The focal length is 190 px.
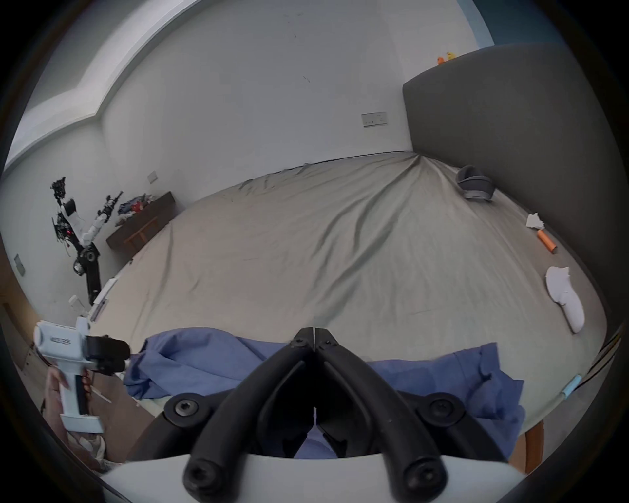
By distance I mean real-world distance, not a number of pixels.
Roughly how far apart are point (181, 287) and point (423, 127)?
134.3 centimetres

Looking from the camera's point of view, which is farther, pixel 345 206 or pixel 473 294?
pixel 345 206

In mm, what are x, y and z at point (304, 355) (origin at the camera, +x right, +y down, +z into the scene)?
(-5, 49, 80)

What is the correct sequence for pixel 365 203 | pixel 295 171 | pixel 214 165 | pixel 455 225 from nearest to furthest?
pixel 455 225 < pixel 365 203 < pixel 295 171 < pixel 214 165

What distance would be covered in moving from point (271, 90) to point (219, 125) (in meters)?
0.502

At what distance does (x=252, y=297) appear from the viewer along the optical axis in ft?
1.101

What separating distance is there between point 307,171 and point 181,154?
1.257 meters

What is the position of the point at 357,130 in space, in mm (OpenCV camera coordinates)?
(300, -853, 1109)

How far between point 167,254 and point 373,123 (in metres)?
1.451

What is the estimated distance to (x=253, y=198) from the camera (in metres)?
0.896

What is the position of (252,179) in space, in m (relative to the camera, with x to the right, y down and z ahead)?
(-0.506, -0.587, 1.389)

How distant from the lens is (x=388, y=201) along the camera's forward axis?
0.503m

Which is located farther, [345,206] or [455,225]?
[345,206]

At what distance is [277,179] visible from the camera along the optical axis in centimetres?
112.1

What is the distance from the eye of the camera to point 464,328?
7.02 inches

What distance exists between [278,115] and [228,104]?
0.425 meters

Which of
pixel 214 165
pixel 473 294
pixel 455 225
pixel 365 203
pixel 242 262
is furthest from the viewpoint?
pixel 214 165

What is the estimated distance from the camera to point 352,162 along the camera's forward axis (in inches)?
41.39

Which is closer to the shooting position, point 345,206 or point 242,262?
point 242,262

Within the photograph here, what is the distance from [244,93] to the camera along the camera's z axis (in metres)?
0.978

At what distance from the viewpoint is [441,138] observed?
25.76 inches

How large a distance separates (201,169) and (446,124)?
5.895 feet

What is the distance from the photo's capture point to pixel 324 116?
1.072 metres
